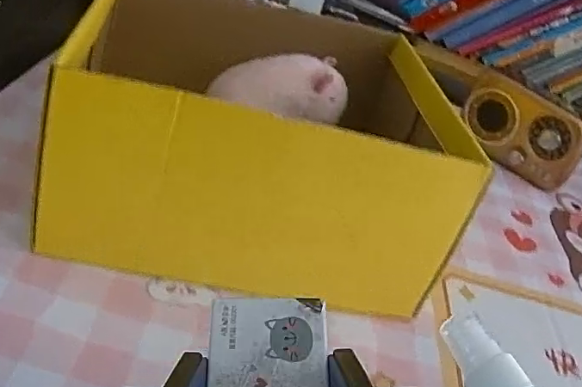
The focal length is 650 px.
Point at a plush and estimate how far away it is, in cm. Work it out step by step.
Position in the image: (293, 84)
Edges: (223, 72), (347, 94)
Size in the image = √((347 - 223)² + (94 - 72)²) = 126 px
Actual size ≈ 9.2 cm
Depth = focal length × actual size / size in the image = 650 × 9.2 / 126 = 47.5 cm
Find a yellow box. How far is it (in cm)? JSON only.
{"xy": [158, 178], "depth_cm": 32.6}
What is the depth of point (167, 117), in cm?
30.7
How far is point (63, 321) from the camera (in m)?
0.317
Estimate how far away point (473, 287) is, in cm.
45.7
